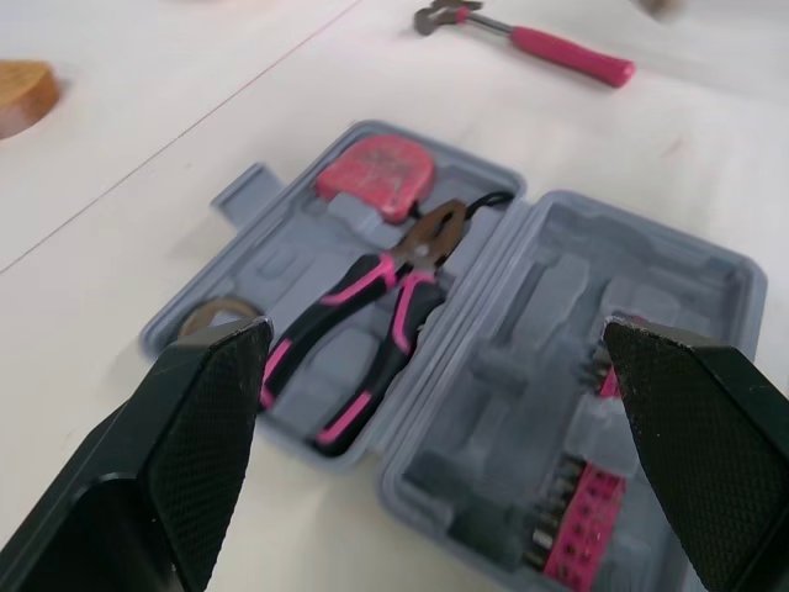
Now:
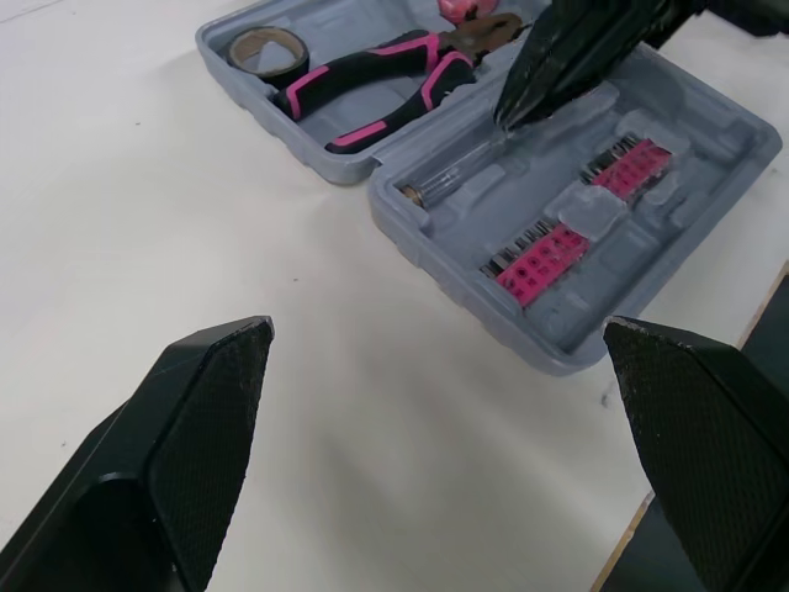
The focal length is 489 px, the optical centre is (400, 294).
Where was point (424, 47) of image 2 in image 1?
[381, 276]
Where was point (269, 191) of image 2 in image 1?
[266, 514]
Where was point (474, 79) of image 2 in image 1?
[442, 296]
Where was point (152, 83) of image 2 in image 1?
[103, 404]
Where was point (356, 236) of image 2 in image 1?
[377, 543]
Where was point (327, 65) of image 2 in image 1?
[288, 337]
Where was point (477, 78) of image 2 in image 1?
[445, 292]
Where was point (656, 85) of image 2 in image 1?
[621, 240]
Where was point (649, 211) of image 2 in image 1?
hidden
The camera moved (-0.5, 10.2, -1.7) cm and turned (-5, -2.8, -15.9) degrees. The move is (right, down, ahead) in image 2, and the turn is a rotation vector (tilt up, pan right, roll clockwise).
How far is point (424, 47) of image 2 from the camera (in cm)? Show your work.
Same point in image 1: (381, 276)
Lens distortion: small
Without the rotation = (381, 276) rotated by (5, 2.8, 15.9) degrees = (416, 232)
Disparity in y = 232 − 47 = 185 px
Pixels from centre = 232 − 294 = -62 px
Depth = (focal length × move down − pixels from centre × move ahead) ÷ disparity = (489 × 10.2 − (-62) × (-1.7)) ÷ 185 = (4987.8 − 105.4) ÷ 185 = 4882.4 ÷ 185 = 26.4 cm
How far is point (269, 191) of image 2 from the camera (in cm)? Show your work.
Same point in image 1: (266, 514)
Lens distortion: small
Without the rotation = (266, 514) rotated by (5, 2.8, 15.9) degrees = (248, 423)
Disparity in y = 423 − 191 = 232 px
Pixels from centre = 423 − 294 = 129 px
Depth = (focal length × move down − pixels from centre × move ahead) ÷ disparity = (489 × 10.2 − 129 × (-1.7)) ÷ 232 = (4987.8 − (-219.3)) ÷ 232 = 5207.1 ÷ 232 = 22.4 cm
